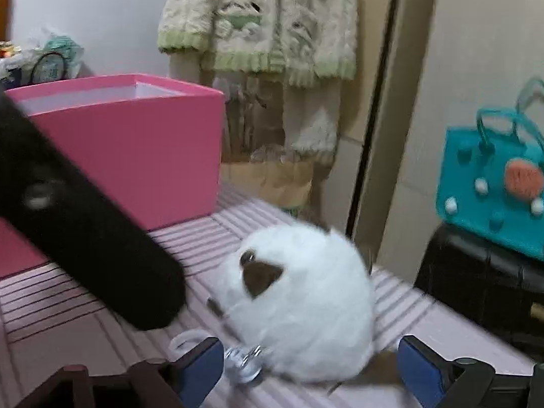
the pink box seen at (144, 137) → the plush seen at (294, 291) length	17.3 cm
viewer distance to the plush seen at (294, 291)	16.5 cm
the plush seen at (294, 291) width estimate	7.7 cm
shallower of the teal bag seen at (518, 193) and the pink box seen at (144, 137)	the pink box
